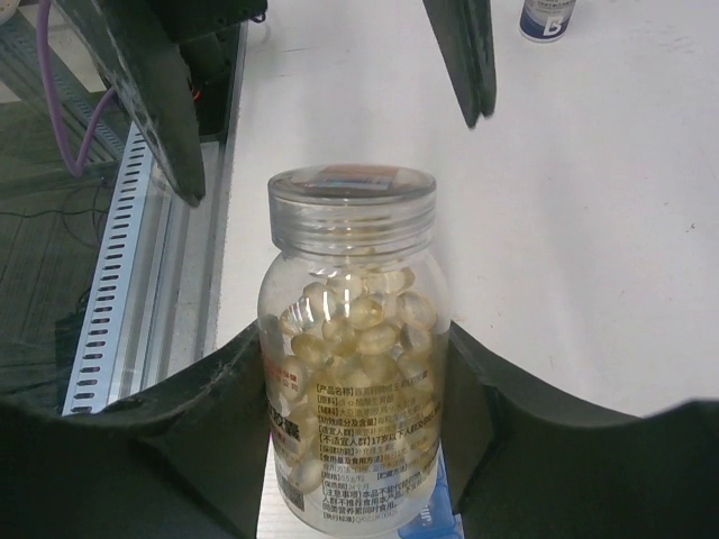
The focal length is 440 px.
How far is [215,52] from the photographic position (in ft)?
1.582

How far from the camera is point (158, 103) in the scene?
0.410ft

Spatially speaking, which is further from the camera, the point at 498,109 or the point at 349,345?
the point at 498,109

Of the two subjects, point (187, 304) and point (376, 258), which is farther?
point (187, 304)

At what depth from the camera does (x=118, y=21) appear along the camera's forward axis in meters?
0.116

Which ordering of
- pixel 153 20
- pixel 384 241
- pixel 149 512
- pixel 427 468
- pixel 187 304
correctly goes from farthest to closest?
pixel 187 304, pixel 153 20, pixel 427 468, pixel 384 241, pixel 149 512

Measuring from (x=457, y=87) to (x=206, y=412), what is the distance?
0.390 feet

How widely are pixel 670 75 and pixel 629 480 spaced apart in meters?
0.534

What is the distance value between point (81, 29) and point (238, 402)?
0.367ft

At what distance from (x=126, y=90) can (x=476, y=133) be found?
368mm

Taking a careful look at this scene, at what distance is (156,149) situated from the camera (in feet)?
0.424

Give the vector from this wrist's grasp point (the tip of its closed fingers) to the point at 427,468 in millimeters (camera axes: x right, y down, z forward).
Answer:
(19, 36, -31)

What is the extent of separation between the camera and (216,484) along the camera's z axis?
80 millimetres

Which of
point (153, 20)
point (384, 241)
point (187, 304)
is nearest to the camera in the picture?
point (384, 241)

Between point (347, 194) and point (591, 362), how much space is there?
0.309 m

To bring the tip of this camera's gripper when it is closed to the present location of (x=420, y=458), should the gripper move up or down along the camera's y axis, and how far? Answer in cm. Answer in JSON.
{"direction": "down", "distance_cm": 3.1}

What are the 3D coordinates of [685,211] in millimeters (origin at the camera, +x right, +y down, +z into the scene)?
(280, -53, 374)

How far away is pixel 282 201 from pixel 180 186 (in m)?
0.056

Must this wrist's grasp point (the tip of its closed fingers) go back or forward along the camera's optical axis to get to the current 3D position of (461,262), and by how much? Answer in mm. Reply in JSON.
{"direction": "forward", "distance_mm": 226}

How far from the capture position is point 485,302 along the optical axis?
35.8cm

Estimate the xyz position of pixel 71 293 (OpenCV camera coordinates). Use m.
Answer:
(-0.821, 0.059, 1.227)

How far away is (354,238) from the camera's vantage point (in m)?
0.088

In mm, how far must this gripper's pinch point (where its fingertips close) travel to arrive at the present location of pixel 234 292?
261

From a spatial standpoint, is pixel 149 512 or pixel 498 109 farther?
pixel 498 109

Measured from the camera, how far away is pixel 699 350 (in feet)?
1.064

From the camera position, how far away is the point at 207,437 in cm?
7.6

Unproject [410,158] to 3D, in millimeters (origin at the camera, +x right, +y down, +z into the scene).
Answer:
(48, -111, 427)
